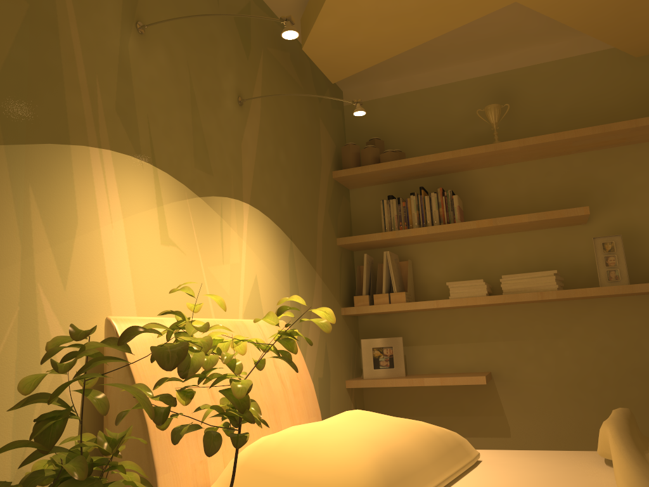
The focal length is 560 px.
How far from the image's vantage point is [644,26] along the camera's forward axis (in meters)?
2.63

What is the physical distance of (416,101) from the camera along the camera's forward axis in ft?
11.5

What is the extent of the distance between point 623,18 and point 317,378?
218 cm

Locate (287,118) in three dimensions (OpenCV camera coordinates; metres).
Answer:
(-0.18, -0.61, 2.77)

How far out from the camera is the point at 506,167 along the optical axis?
324 cm

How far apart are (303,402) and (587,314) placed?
171cm

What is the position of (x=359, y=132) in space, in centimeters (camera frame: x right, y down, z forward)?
(23, -71, 361)

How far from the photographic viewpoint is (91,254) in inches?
57.2

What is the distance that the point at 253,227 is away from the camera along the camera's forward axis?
230 centimetres

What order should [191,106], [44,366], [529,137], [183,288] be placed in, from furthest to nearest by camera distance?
[529,137] > [191,106] > [44,366] > [183,288]

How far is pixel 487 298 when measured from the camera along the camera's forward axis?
289 cm

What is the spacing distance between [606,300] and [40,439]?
2908 millimetres

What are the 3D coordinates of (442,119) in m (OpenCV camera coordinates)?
(0.71, -0.75, 3.42)

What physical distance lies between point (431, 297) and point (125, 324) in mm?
2178

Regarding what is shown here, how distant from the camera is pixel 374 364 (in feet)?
10.3

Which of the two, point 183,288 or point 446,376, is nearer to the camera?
point 183,288

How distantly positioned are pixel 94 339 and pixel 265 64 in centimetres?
162

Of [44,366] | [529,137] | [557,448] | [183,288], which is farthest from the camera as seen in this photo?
[529,137]

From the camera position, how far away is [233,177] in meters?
2.19

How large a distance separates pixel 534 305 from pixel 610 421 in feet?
4.74

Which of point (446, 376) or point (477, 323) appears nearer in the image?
point (446, 376)

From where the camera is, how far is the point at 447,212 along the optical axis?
3095mm

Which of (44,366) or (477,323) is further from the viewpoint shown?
(477,323)
